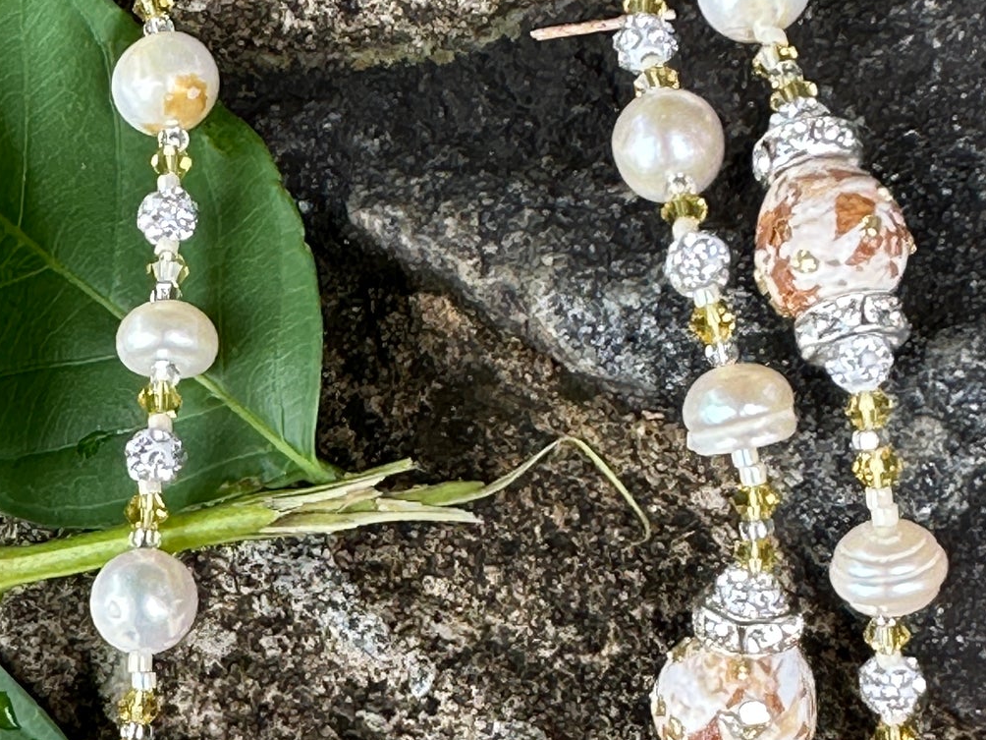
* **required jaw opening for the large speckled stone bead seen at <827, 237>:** 0.011 m
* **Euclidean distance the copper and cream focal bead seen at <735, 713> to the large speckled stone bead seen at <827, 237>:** 0.036 m
